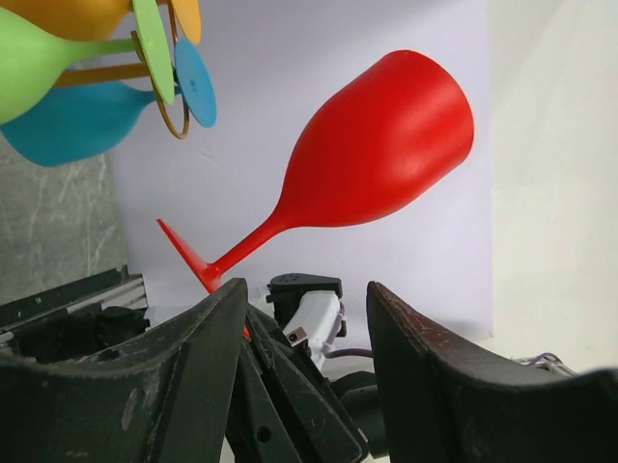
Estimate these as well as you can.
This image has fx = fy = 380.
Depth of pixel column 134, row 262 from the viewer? 873 millimeters from the camera.
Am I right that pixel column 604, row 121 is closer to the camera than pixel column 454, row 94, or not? no
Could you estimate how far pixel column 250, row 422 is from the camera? Approximately 202 millimeters.
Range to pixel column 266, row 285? Approximately 903 millimeters.
